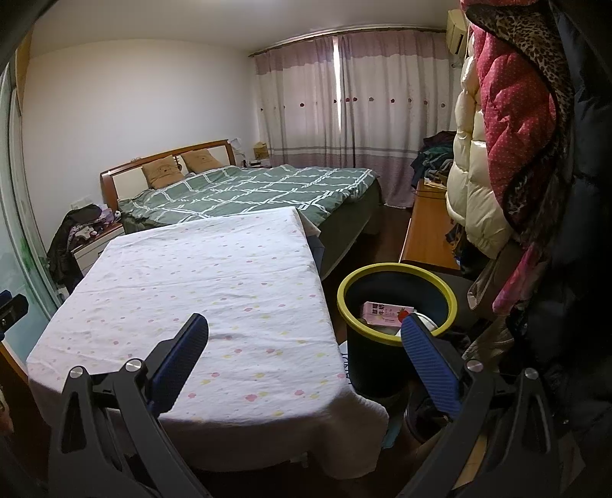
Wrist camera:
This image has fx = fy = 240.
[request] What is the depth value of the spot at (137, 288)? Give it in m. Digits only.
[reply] 0.39
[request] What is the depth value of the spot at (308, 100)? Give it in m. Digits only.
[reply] 2.87
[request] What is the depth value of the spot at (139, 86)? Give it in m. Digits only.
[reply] 1.69
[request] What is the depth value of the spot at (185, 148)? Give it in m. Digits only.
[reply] 2.48
